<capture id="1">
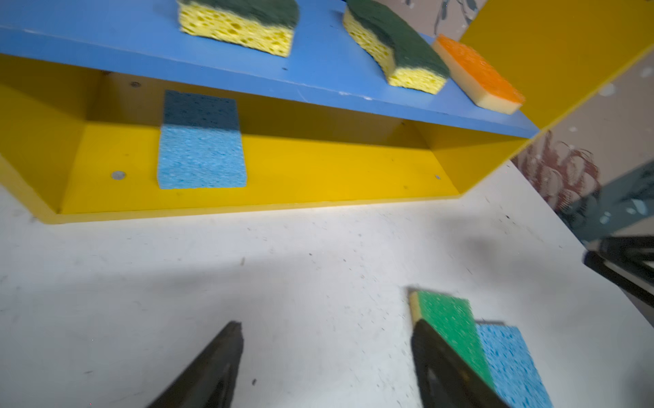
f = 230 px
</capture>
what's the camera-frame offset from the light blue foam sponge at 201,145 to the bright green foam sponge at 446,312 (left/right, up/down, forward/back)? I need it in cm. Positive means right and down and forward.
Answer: +25.5, +16.3, +0.6
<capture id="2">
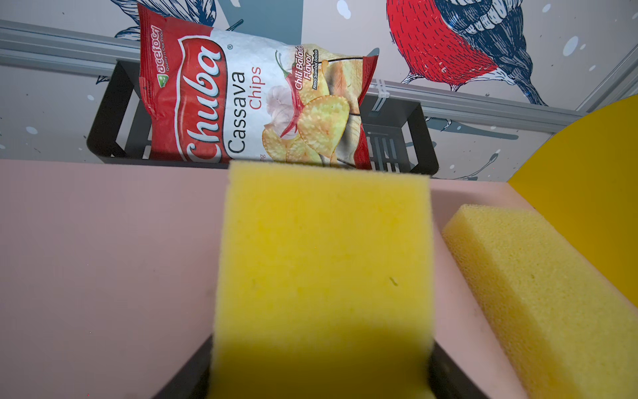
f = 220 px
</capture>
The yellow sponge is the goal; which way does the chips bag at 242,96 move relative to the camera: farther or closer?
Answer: closer
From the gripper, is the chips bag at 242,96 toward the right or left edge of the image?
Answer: left
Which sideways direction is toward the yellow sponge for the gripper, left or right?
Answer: right
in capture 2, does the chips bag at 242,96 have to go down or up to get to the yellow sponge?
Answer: down
